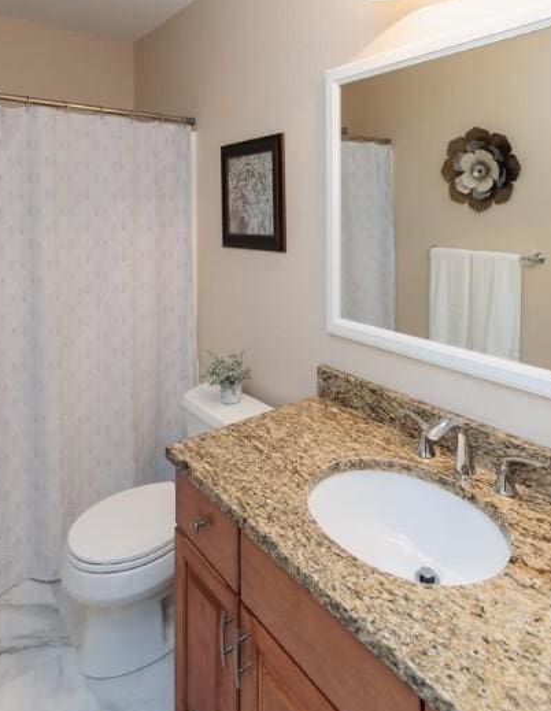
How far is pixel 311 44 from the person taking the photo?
1448mm

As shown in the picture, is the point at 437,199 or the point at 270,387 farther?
the point at 270,387

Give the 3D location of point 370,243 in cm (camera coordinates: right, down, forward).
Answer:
(28, -33, 145)

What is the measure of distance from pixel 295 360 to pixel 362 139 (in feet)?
2.48

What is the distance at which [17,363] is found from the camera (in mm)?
1981

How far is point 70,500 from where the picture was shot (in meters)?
2.18

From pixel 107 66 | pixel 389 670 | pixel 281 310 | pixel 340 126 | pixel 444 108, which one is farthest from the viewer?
pixel 107 66

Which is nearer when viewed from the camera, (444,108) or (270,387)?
(444,108)

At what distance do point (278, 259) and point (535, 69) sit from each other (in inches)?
38.6

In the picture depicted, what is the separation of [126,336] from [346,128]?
127 cm

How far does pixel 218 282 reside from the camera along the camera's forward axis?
2.15 meters

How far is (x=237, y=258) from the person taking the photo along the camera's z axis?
199 cm

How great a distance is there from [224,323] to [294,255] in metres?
0.56

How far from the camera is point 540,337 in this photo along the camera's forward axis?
3.51ft

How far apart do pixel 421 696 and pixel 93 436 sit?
5.85 feet

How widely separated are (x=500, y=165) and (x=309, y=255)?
679 mm

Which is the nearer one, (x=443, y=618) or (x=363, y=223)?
(x=443, y=618)

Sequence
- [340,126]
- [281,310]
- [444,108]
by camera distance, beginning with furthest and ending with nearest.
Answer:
1. [281,310]
2. [340,126]
3. [444,108]

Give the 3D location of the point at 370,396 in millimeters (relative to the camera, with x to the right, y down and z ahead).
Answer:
(266, 107, 1424)

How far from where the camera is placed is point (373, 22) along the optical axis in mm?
1259

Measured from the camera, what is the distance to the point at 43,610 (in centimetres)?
201

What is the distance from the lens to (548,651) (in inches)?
27.3

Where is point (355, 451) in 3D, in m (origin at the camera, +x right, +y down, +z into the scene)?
(0.19, 0.22, 1.25)
